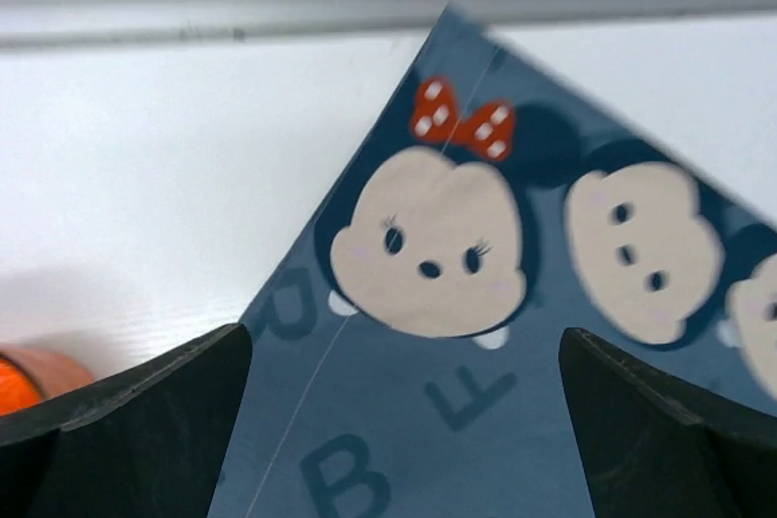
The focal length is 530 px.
Query: Along the direction of approach, how far does the orange cup at pixel (x=27, y=379) lie ahead of the tips? I need it in cm.
Result: 3.4 cm
Query: Need the left-right offset of the orange cup at pixel (x=27, y=379) wrt the fingertips. I need it in cm.
Result: left 17.9 cm
